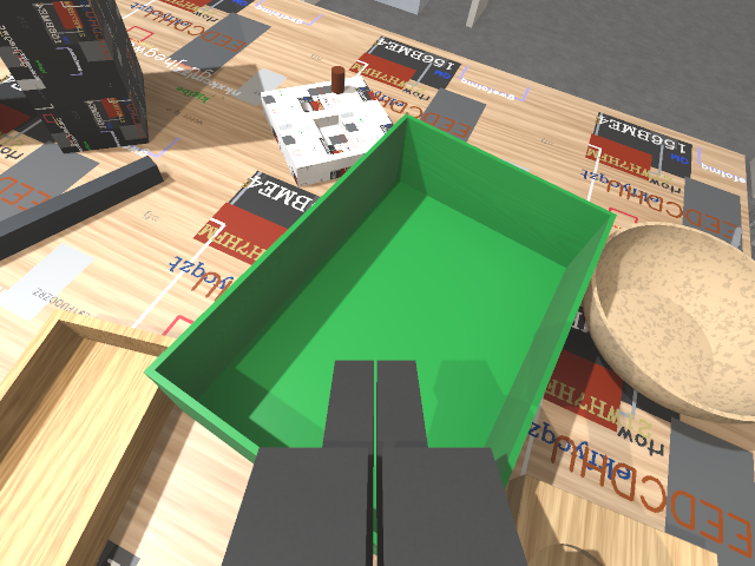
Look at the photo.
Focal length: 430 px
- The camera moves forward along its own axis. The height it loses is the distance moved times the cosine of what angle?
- 33 deg
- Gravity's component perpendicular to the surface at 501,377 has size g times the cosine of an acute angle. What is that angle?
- 0 deg
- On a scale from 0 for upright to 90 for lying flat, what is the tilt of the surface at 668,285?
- 46 deg
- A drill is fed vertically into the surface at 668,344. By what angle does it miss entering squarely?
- 0 deg
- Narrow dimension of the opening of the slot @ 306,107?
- 0.008 m
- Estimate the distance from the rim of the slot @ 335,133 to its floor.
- 0.009 m
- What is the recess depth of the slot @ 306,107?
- 0.008 m
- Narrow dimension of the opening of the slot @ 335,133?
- 0.022 m
